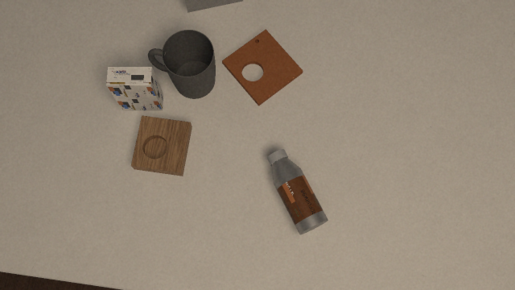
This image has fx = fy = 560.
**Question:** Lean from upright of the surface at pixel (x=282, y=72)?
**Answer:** 90 deg

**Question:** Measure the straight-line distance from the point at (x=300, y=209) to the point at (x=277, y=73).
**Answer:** 23.2 centimetres

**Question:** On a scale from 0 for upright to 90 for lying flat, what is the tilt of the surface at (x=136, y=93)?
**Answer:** 0 deg

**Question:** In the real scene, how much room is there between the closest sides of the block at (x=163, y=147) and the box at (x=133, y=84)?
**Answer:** 1.6 centimetres

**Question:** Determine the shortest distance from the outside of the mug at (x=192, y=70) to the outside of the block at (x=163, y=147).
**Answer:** 4.5 centimetres

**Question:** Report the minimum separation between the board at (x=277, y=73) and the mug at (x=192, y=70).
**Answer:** 1.9 centimetres

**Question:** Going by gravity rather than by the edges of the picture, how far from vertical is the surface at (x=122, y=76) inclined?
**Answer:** 90 deg

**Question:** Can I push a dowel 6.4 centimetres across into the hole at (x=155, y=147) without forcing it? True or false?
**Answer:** false

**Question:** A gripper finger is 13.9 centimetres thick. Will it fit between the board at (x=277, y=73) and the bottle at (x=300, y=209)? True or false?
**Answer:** false

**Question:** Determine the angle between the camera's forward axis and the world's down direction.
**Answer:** 17 deg

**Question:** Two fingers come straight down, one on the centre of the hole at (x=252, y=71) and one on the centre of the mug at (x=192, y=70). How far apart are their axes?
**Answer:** 9.5 centimetres

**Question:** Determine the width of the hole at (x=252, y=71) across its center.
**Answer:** 3.6 centimetres

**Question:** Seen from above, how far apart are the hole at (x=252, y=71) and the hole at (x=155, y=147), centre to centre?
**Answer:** 19.9 centimetres

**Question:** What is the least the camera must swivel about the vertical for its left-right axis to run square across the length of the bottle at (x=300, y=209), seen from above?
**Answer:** 26 deg

